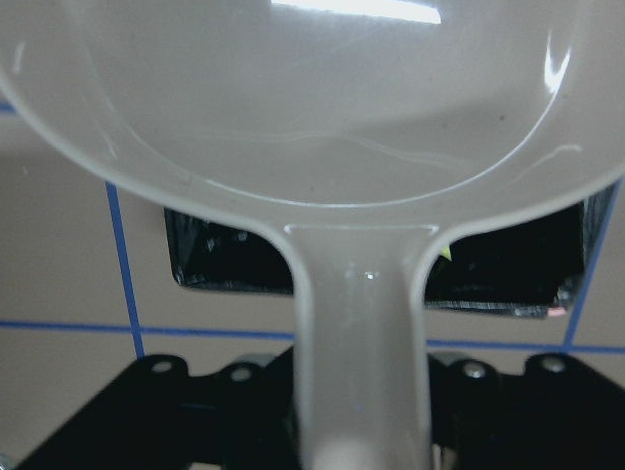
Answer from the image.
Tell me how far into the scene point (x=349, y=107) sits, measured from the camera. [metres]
0.201 metres
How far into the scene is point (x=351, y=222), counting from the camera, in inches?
5.5 inches
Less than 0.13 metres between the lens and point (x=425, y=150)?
no
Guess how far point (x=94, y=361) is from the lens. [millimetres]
521 millimetres
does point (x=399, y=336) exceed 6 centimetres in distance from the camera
yes
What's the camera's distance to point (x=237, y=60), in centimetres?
19.9 centimetres
